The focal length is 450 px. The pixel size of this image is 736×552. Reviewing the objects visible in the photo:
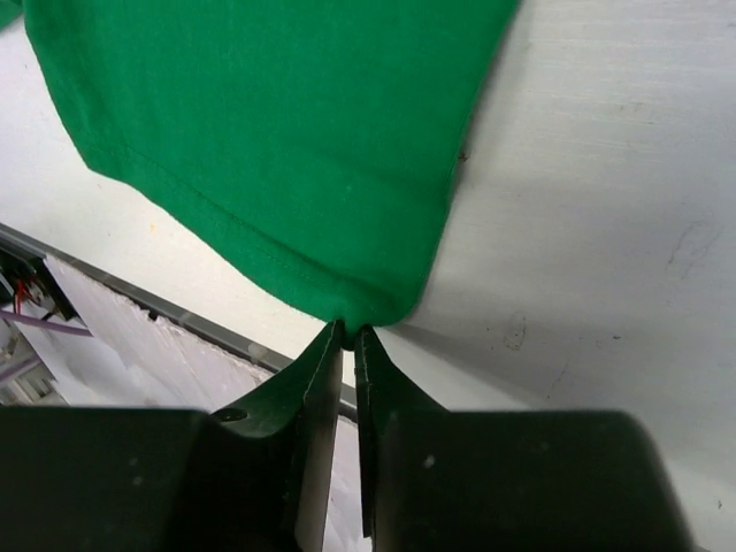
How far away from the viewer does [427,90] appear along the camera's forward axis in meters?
0.096

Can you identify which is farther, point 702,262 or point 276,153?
point 276,153

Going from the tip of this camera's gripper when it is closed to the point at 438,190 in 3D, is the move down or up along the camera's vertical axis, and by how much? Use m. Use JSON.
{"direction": "up", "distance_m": 0.039}

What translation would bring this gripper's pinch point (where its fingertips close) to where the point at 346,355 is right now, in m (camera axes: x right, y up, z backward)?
(-0.002, -0.012, -0.027)

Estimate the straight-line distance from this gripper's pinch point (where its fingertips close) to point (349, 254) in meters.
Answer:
0.027

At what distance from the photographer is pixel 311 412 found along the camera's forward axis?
0.307 feet

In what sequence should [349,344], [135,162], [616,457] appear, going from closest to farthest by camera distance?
[616,457] < [349,344] < [135,162]

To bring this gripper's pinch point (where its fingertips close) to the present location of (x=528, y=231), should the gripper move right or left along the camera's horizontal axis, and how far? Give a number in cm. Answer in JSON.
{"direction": "right", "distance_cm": 4.3}

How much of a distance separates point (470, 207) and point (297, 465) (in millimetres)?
69

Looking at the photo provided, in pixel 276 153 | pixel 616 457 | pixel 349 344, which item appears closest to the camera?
pixel 616 457

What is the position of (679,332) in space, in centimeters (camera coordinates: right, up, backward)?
(6.6, -1.1, -9.5)

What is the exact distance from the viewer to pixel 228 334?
235mm

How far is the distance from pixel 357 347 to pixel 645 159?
9.1 cm

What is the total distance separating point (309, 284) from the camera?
0.157m

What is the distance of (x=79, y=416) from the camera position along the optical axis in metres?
0.034

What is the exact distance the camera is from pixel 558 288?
106 mm

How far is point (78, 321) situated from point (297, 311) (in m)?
0.366

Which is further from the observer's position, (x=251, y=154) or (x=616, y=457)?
(x=251, y=154)

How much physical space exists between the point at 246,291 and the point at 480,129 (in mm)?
132

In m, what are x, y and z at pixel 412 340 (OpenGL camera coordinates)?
(0.014, -0.019, -0.149)

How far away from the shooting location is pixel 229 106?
136 mm

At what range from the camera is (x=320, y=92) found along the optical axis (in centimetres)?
11.3

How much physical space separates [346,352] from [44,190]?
240 millimetres

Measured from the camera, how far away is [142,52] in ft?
0.480

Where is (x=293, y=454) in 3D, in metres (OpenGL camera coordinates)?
(-0.013, -0.030, -0.078)

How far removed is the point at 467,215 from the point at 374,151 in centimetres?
2.8
